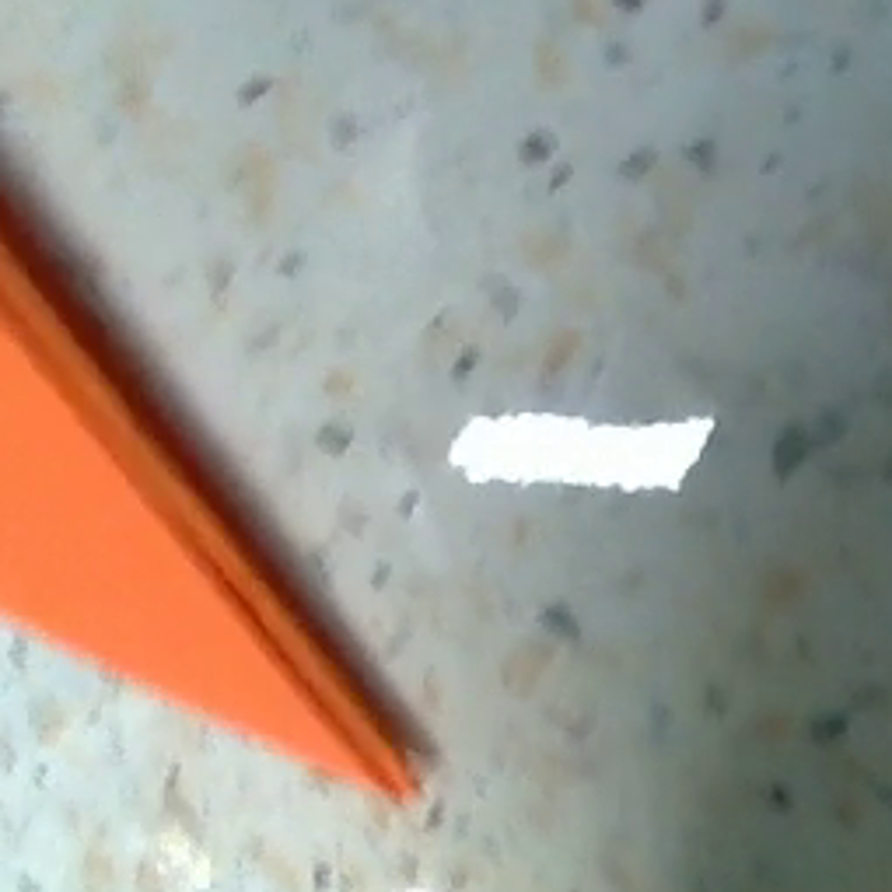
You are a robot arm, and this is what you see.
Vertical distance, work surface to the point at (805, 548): 0.0 cm
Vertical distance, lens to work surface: 6.1 cm
